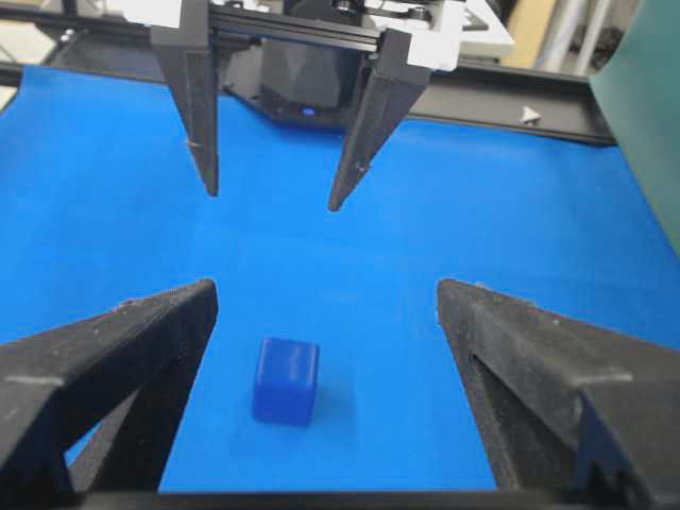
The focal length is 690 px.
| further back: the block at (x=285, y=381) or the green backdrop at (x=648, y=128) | the green backdrop |
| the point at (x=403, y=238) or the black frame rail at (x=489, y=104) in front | the point at (x=403, y=238) |
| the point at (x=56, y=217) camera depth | 22.1 inches |
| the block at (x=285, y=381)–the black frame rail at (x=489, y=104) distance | 20.7 inches |
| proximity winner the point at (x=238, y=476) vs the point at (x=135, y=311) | the point at (x=135, y=311) |
